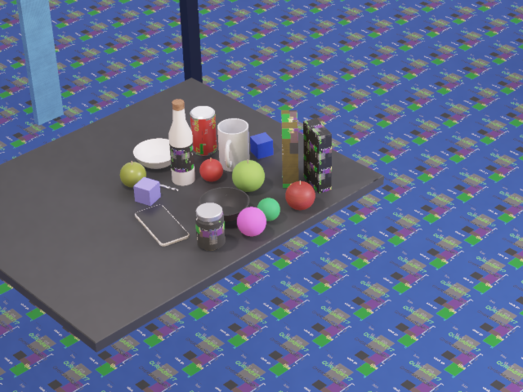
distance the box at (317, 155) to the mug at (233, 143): 0.24 m
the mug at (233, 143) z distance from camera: 3.15 m
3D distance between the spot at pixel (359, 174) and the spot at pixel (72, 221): 0.75 m
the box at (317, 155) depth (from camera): 3.04 m
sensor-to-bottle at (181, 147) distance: 3.08 m
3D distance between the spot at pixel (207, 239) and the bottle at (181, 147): 0.31 m
